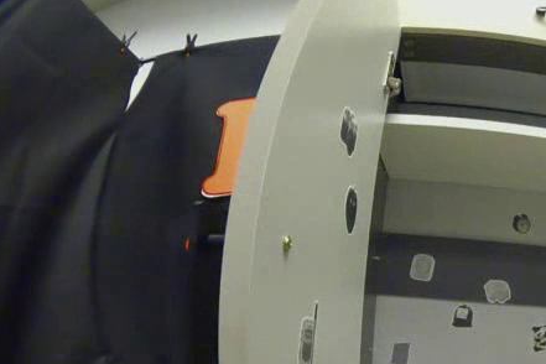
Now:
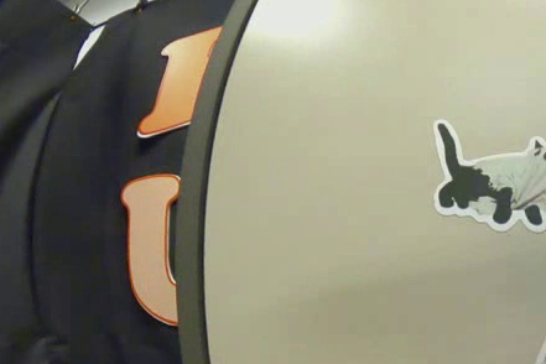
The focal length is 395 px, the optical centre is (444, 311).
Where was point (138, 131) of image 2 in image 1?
[202, 190]
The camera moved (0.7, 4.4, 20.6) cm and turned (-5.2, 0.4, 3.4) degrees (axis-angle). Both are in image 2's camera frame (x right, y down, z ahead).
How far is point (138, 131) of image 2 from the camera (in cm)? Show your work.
Same point in image 1: (202, 190)
Lens distortion: too large to triangulate
Depth by eye ≈ 57.8 cm
